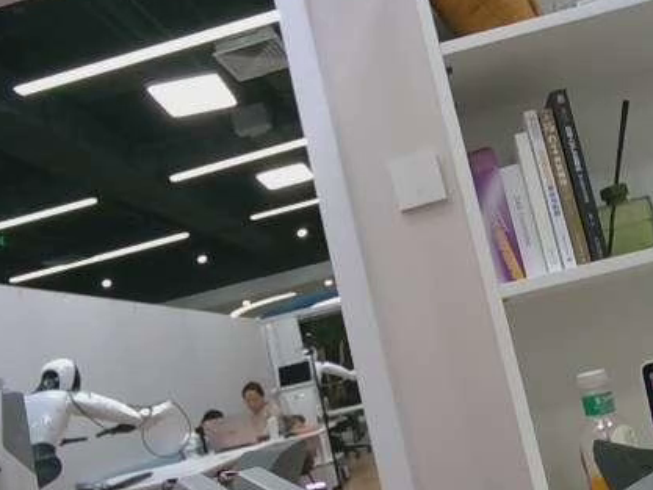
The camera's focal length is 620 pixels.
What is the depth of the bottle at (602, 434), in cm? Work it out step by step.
Real size ≈ 6.6 cm
Endpoints: (581, 436), (633, 433)
Size in the image = √((633 − 581)² + (436 − 433)²) = 52 px
Distance from the camera = focal length × real size / size in the image = 620 × 6.6 / 52 = 78.7 cm
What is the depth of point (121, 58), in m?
4.354
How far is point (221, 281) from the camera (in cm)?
691.0
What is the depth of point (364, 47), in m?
1.123
